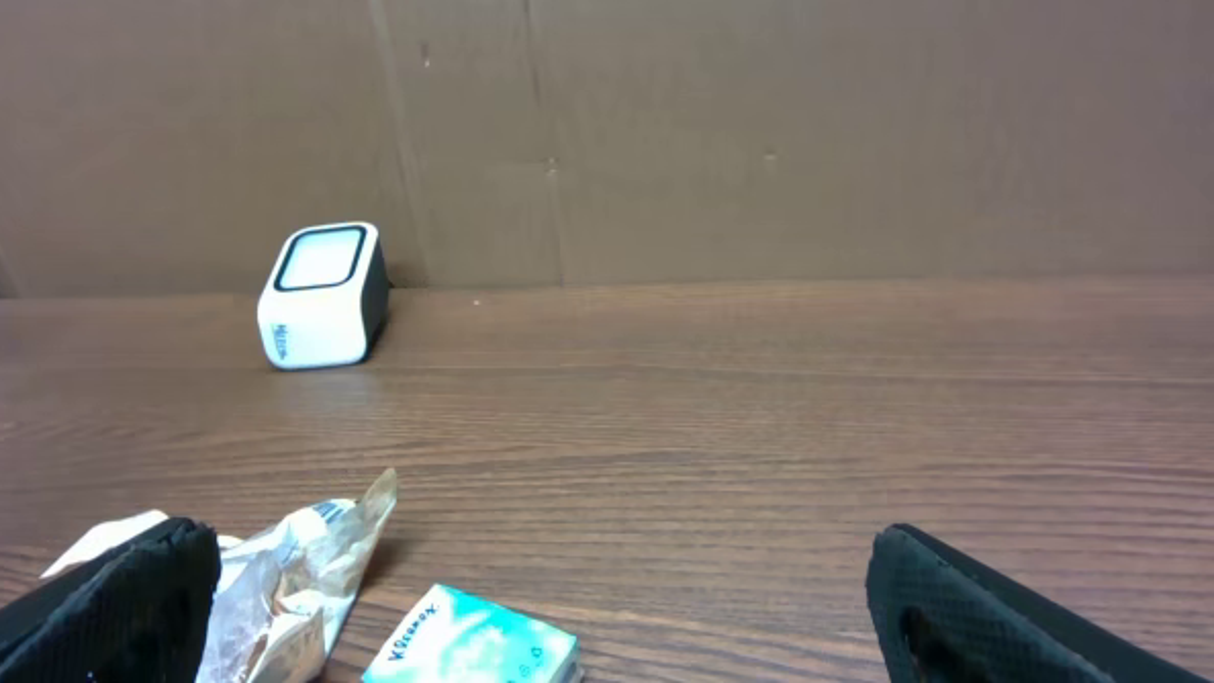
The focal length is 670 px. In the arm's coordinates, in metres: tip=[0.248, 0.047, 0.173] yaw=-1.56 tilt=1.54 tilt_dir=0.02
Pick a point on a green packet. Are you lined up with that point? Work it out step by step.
Green packet: at (462, 641)
Spot straight below the gripper: below the image
Gap right in the image ≈ -0.057 m
Gap up in the image ≈ 0.110 m
Image right, in the arm's axes = (cos(yaw), sin(yaw)) = (cos(-1.56), sin(-1.56)) = (0.011, -1.000)
Image up, in the arm's axes = (-sin(yaw), cos(yaw)) = (1.000, 0.011)
Move = gap right · image right + gap up · image up = -0.057 · (0.011, -1.000) + 0.110 · (1.000, 0.011) = (0.109, 0.058) m
Target = tip + move = (0.248, 0.047) + (0.109, 0.058) = (0.357, 0.105) m
Distance to move = √(0.109² + 0.058²) = 0.123 m
Lined up (within 0.02 m)? 0.123 ≥ 0.02, so no
